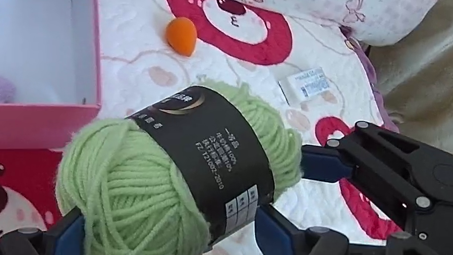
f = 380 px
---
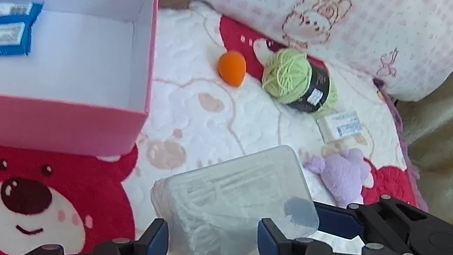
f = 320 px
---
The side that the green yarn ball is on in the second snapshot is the right.
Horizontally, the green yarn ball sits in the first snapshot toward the left.
